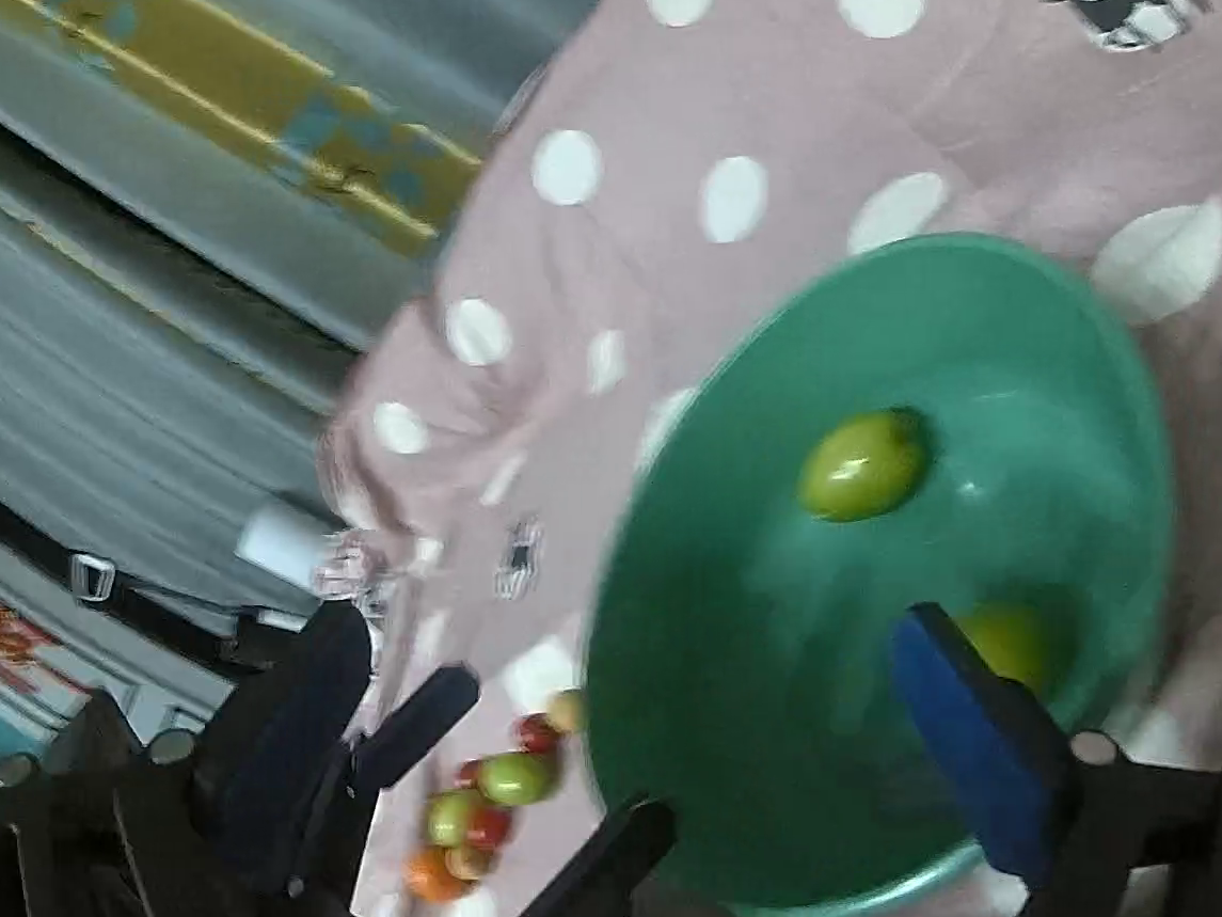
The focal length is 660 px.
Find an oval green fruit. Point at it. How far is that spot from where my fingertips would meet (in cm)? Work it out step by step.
Where the fingertips would meet: at (641, 606), depth ≈ 12.9 cm
Oval green fruit: at (866, 468), depth ≈ 24.0 cm
Ahead = object depth − fingertip depth = 24.0 − 12.9 = 11.1 cm
Right of the fingertips ≈ 8.7 cm
Down from the fingertips ≈ -2.0 cm
Distance = √(ahead² + right² + down²) = √(11.1² + 8.7² + (-2.0)²) = 14.2 cm
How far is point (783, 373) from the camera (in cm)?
25.9
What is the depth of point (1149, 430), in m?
0.10
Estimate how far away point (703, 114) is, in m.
0.49
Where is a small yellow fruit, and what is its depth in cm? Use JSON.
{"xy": [1008, 636], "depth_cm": 15.3}
